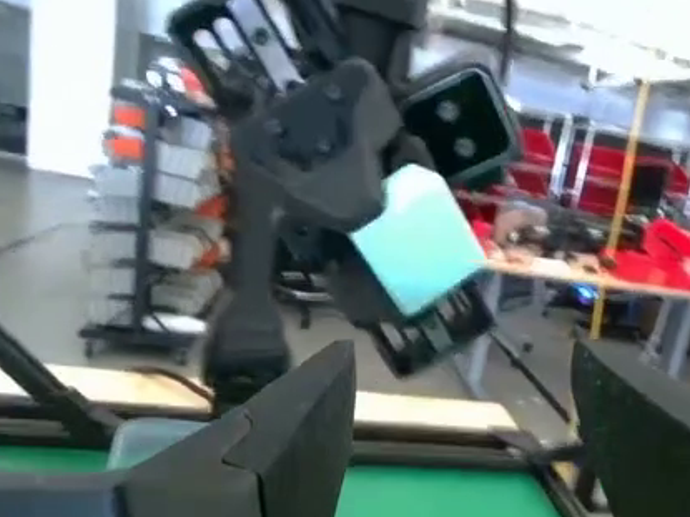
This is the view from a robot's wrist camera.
(1) Distance from the surface at x=559, y=329 to the surface at x=39, y=459? A rough figure will do. Write numbers in words.
Solution: three hundred seventy-two centimetres
(2) How far off is the surface at x=463, y=424 from whoever took this picture? A rough figure will do. Write numbers in words.
Solution: sixty-eight centimetres
(3) Please tell me the depth of the surface at x=546, y=39 as seen from the camera. A rough figure will do. Write numbers in words.
Solution: four hundred five centimetres
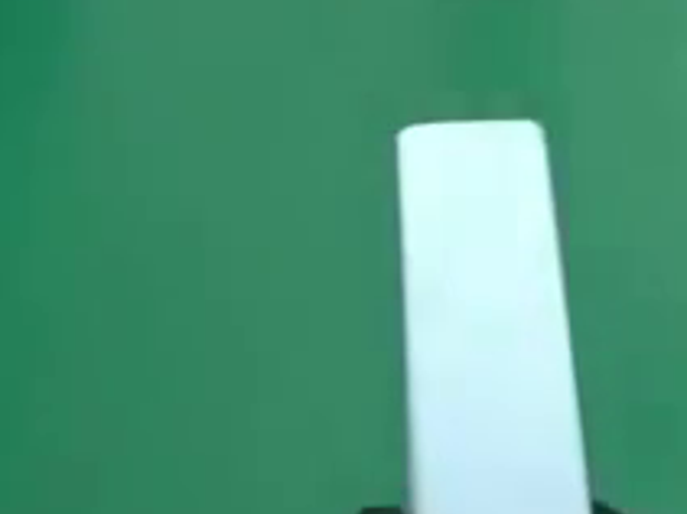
(4) Distance from the surface at x=265, y=144 to the surface at x=558, y=60? A rough figure will do. Write numbers in words.
Solution: seven centimetres
(5) How far off is the surface at x=265, y=144 from whoever took this picture? A rough figure will do. Write numbers in words.
Solution: twenty-four centimetres
(6) Please tell me the depth of the surface at x=330, y=196 as seen from the camera. A rough figure will do. Write numbers in words.
Solution: twenty-three centimetres
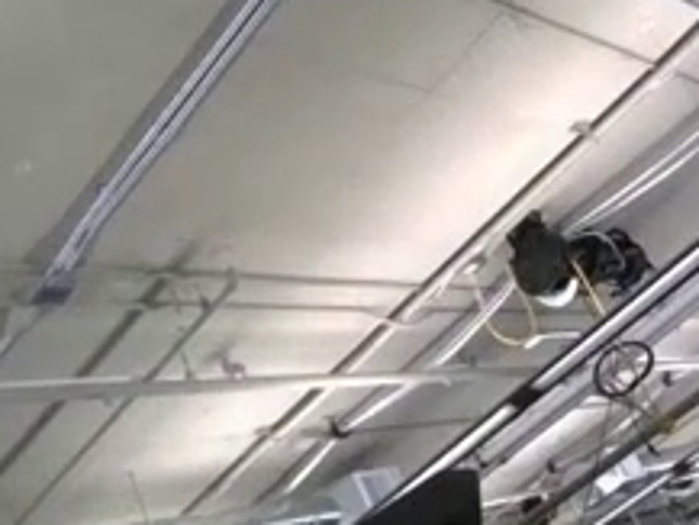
(7) Distance from the surface at x=636, y=146 to the surface at x=684, y=111? A rough figure will do. Write numbers in words.
Solution: twenty-two centimetres
(8) How far off is the surface at x=107, y=233 from whoever took this picture? A rough figure will do. Write numbers in words.
Solution: three hundred seventeen centimetres
(9) Please tell me the depth of the surface at x=127, y=243 as seen from the camera. A rough figure will do. Write numbers in words.
Solution: three hundred twenty-four centimetres
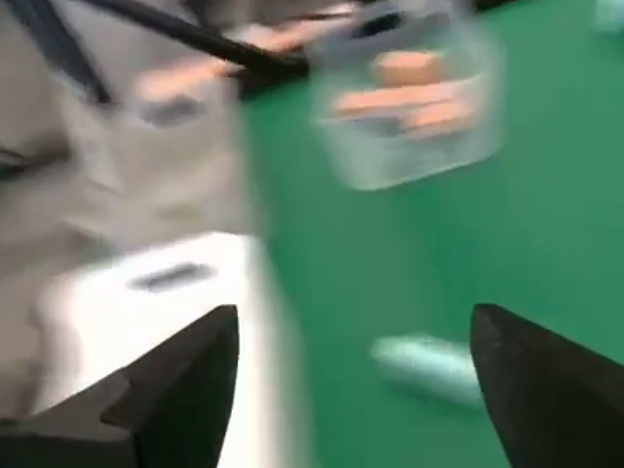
(10) Distance from the surface at x=514, y=66 to the surface at x=375, y=328? A rough figure will do. Write numbers in words.
Solution: thirty-one centimetres
(11) How far off is the surface at x=193, y=347 from whoever took this picture? A rough figure will do. Write numbers in words.
Solution: eight centimetres
(12) Please tell me the depth of the surface at x=375, y=328 as seen from the camera. A rough figure will do. Write numbers in words.
Solution: thirty-four centimetres
